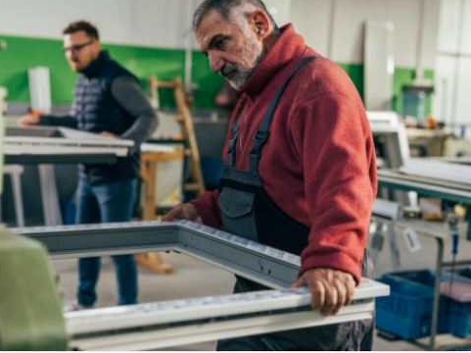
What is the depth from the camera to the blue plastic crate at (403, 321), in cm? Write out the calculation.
Opposite edges: (375, 320), (430, 329)
Real size across the line of sight ~ 29.8 cm
Size in the image = sqrt((430 - 375)**2 + (329 - 320)**2) = 56 px
Focal length ~ 600 px
Depth = focal length * real size / size in the image = 600 * 29.8 / 56 = 319.3 cm
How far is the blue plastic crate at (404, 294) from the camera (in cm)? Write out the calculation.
Opposite edges: (376, 299), (432, 299)
Real size across the line of sight ~ 30.1 cm
Size in the image = 432 - 376 = 56 px
Depth = focal length * real size / size in the image = 600 * 30.1 / 56 = 322.5 cm
